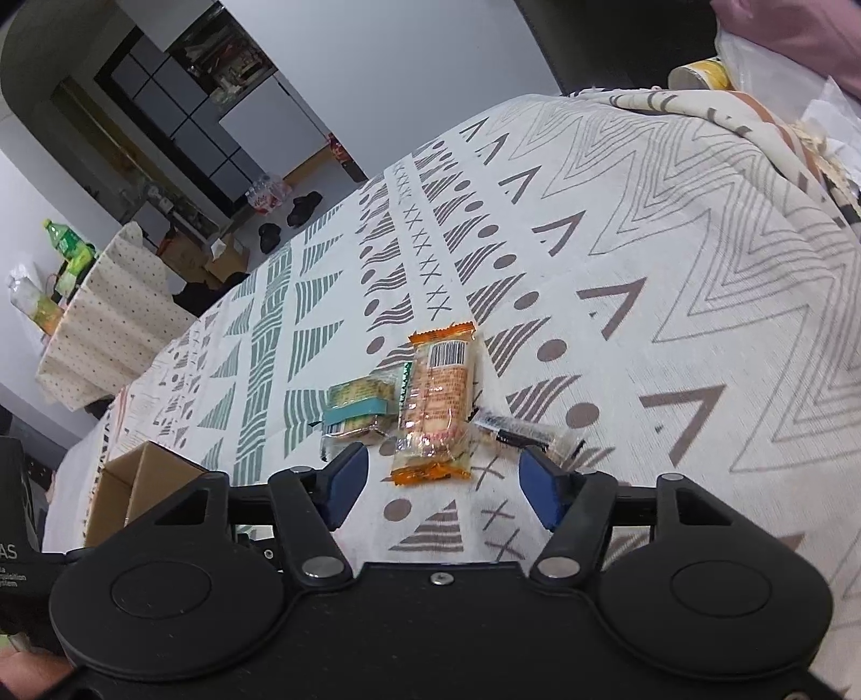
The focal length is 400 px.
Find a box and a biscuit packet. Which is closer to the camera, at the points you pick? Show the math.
Box: pixel (231, 261), depth: about 191.6 cm
Biscuit packet: pixel (431, 450), depth: about 21.8 cm
Comparison: 21.8 < 191.6
Answer: biscuit packet
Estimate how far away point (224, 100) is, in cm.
196.5
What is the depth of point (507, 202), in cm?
32.8
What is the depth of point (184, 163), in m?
2.53
